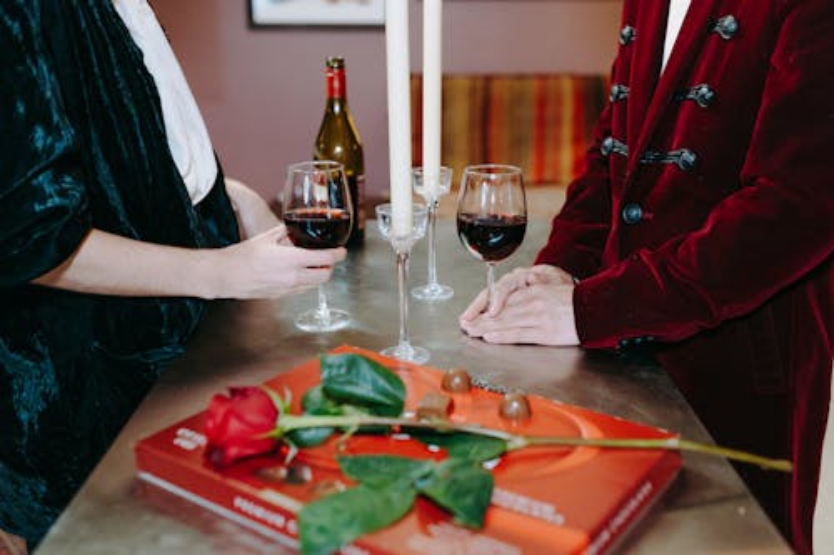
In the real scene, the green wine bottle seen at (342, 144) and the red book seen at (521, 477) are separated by 3.4 ft, point to point.
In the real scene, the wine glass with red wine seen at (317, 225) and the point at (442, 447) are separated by 1.3 ft, point to point.
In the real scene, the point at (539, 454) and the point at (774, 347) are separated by 1.7 ft, point to point.
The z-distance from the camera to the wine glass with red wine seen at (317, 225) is 4.8 ft.
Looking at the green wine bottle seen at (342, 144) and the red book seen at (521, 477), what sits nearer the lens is the red book.
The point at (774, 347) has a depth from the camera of 5.1 ft.
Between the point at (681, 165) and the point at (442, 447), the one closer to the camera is the point at (442, 447).
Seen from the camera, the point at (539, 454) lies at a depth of 3.8 ft.
